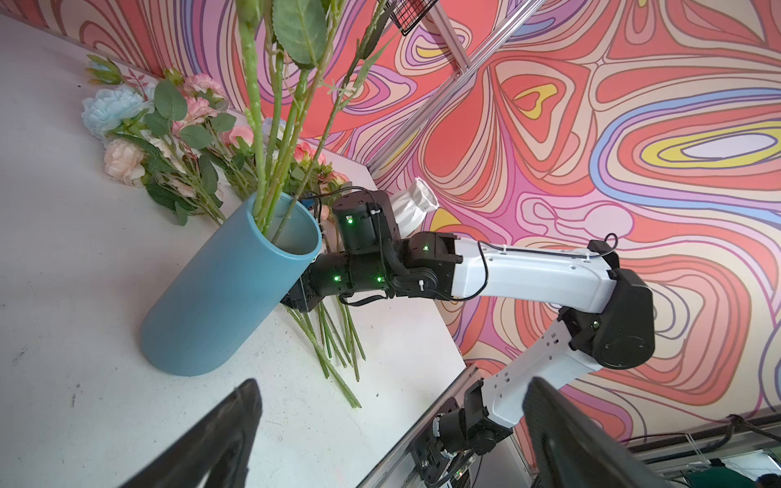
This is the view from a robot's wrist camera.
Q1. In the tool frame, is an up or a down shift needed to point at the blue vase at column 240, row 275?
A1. Down

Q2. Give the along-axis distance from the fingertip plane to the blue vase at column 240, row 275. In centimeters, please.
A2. 12.1 centimeters

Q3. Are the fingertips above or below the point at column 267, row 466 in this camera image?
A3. Above

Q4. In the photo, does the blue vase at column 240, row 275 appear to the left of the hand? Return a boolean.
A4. True

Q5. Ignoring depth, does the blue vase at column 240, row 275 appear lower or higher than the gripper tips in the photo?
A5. Higher

